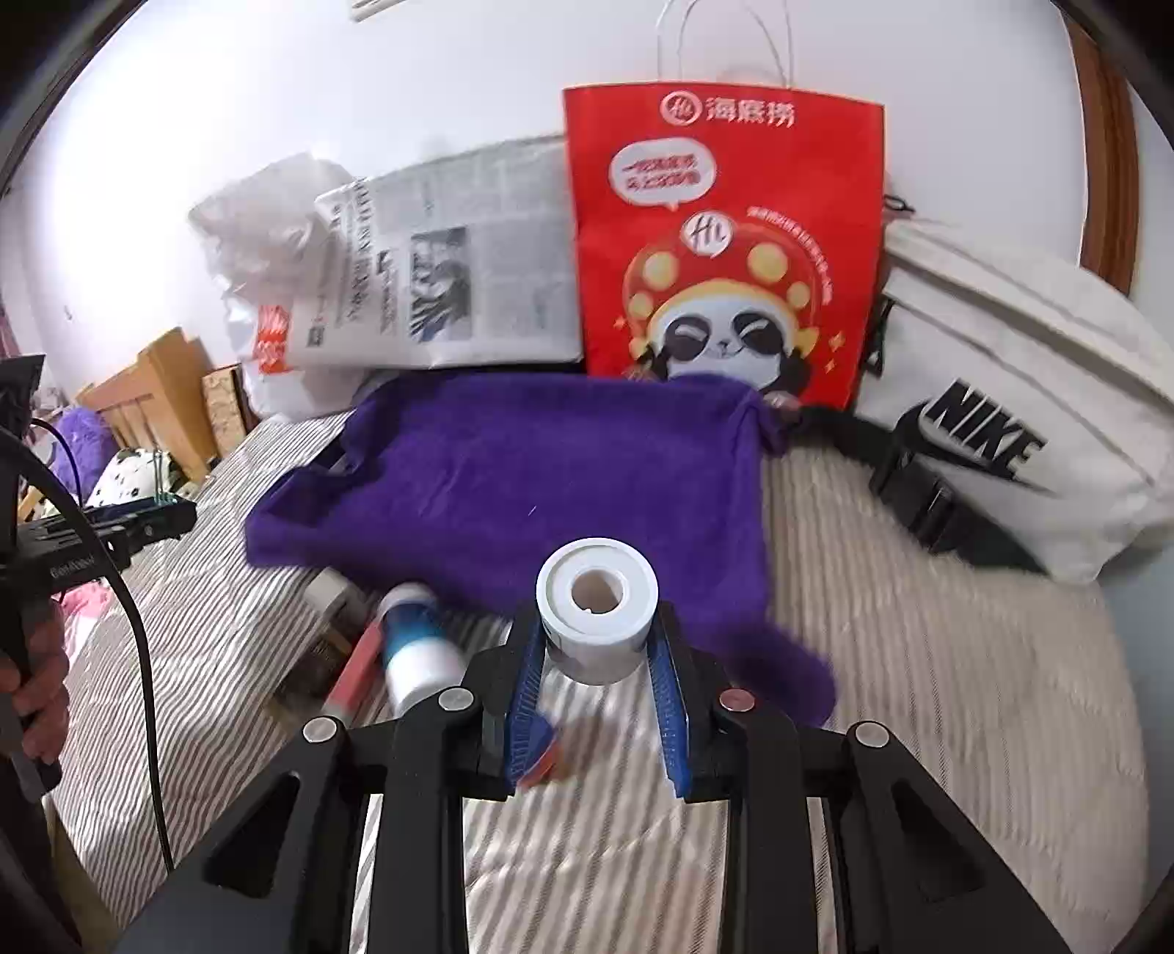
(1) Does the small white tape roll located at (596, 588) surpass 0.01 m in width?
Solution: Yes
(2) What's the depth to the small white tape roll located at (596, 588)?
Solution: ~0.108 m
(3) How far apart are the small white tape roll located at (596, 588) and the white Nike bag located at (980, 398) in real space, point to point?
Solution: ~0.294 m
